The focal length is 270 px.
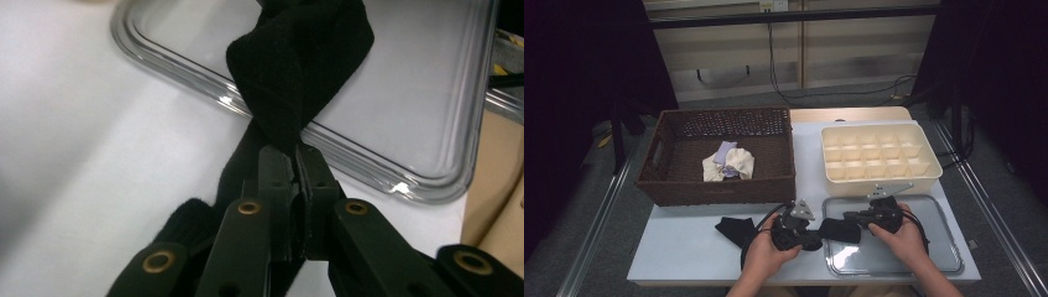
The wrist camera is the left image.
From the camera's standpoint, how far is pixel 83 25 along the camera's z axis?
0.14 metres

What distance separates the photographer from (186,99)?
13.1cm

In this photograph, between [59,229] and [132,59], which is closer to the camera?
[59,229]

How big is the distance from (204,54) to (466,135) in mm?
147

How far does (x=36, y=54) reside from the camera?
0.13 metres

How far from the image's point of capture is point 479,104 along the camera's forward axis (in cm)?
15.2

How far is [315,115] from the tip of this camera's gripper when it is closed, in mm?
33

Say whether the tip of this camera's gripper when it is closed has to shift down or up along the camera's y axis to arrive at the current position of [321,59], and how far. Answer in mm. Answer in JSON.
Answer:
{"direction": "up", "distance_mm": 49}

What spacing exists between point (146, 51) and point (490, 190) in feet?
0.89

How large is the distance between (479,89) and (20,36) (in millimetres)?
248

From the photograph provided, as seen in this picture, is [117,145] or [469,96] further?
[469,96]

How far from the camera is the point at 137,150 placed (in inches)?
4.66

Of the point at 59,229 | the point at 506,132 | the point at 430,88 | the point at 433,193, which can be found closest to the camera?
the point at 59,229

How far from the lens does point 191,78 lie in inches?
5.30

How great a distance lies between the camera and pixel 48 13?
0.14 metres

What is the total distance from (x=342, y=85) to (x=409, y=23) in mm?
76

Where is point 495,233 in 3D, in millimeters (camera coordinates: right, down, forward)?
(180, 65, 205)

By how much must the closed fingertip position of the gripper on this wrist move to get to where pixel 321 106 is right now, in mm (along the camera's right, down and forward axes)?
(18, -28, 16)

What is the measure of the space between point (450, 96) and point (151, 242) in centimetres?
17.5

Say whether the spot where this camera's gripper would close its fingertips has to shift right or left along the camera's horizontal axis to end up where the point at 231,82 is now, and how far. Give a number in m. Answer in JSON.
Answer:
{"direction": "left", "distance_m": 0.025}

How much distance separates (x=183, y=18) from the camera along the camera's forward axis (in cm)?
14.8

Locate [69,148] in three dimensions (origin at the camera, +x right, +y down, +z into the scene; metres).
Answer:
(-0.083, 0.000, 0.114)

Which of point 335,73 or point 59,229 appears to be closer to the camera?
point 59,229

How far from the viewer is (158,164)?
0.385 ft

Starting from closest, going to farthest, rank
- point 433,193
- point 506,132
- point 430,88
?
point 433,193 < point 430,88 < point 506,132

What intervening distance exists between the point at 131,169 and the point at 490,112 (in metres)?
0.29

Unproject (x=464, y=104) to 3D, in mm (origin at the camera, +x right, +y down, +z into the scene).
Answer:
(116, -25, 153)
